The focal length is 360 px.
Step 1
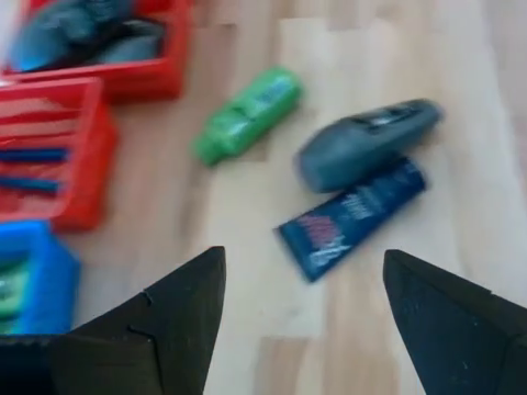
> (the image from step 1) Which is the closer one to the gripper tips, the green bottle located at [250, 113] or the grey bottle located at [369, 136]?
The grey bottle.
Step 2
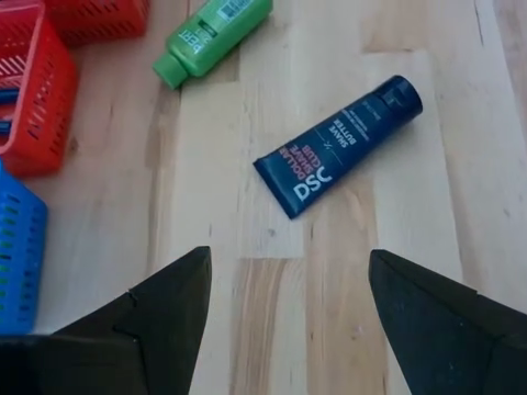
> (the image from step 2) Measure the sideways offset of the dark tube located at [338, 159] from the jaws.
Around 3.8 centimetres to the right.
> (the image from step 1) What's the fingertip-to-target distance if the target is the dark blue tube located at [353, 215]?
The fingertips are 13.5 centimetres from the dark blue tube located at [353, 215].
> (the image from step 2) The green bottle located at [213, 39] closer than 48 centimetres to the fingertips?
yes
